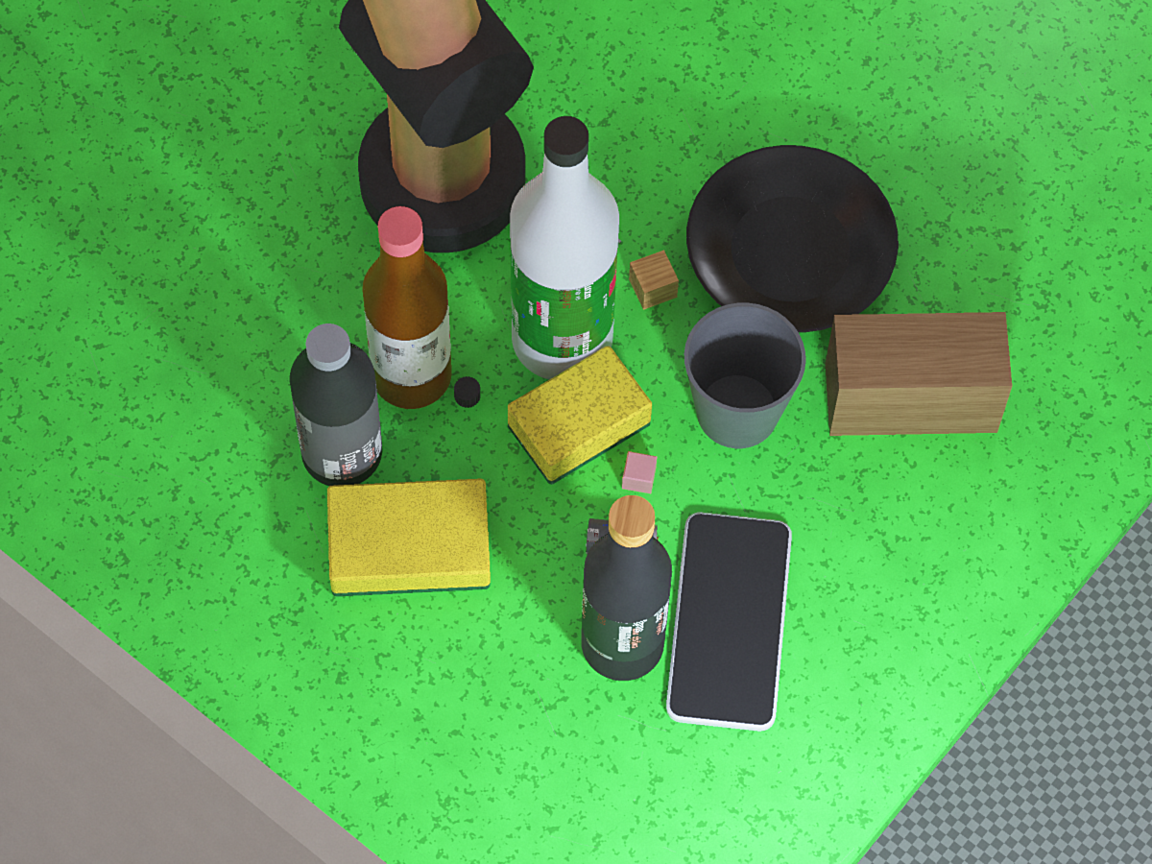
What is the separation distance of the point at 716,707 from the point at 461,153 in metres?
0.45

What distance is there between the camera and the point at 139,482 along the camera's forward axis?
2355 millimetres

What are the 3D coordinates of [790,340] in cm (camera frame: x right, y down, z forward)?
(15.5, -6.6, 232.0)

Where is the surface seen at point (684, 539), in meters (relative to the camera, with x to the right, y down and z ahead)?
(0.078, 0.078, 2.335)

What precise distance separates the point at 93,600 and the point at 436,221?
1.250ft

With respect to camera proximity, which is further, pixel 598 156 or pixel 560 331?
pixel 598 156

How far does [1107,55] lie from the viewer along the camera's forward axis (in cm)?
251.6

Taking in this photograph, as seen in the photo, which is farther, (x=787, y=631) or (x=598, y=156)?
(x=598, y=156)

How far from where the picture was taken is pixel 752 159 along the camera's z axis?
245.1 centimetres

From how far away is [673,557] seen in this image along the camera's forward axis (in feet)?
7.66

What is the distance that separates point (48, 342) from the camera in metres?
2.40

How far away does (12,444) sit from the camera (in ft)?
7.76

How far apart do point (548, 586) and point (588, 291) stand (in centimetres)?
22.0

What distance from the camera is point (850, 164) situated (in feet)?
8.03

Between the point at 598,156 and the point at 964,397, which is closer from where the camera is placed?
the point at 964,397

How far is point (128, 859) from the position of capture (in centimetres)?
209.6

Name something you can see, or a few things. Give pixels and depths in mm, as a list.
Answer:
- plate [793, 235]: 2442 mm

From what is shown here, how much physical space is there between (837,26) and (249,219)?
48.6 cm
